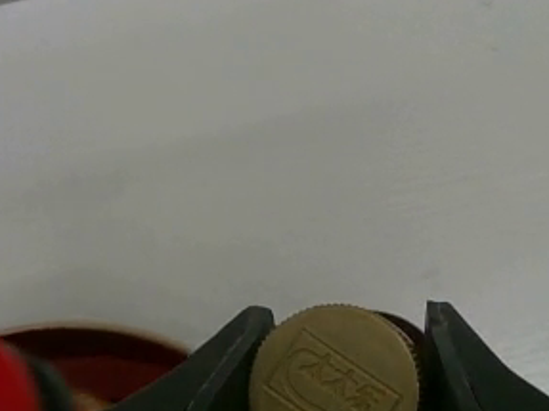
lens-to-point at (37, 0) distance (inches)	19.7
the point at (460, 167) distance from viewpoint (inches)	14.9
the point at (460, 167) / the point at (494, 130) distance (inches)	1.1
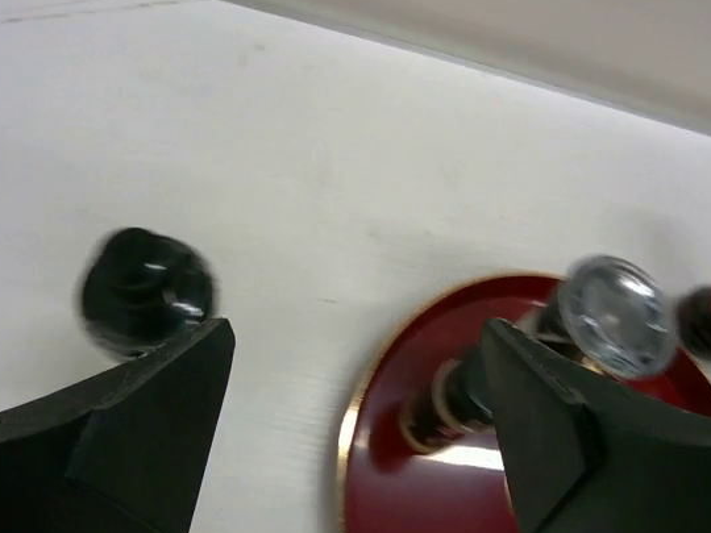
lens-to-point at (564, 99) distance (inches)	20.2
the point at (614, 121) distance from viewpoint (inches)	20.3
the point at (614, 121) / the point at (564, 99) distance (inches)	2.3
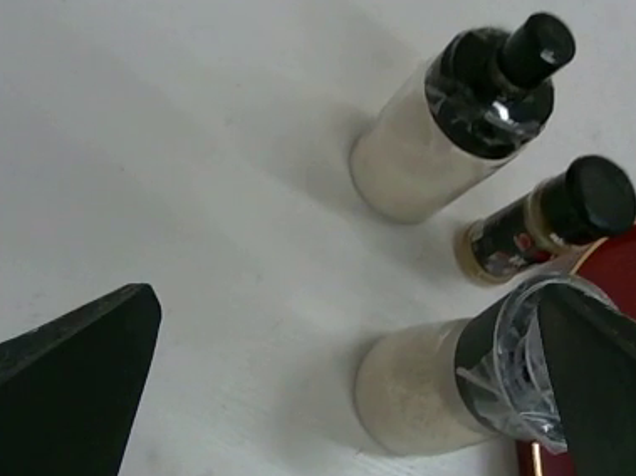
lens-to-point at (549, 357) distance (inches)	5.6
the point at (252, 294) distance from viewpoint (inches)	13.0
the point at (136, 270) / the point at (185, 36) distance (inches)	5.3
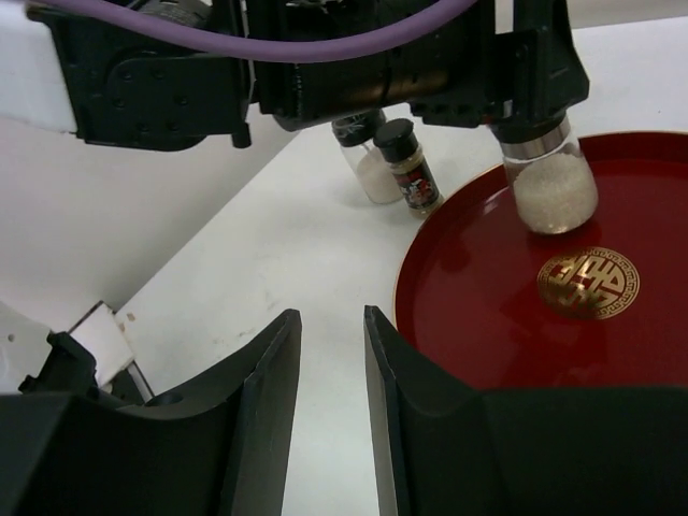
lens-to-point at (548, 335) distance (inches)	12.3
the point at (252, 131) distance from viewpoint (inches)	31.1
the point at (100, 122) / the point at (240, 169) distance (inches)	24.3
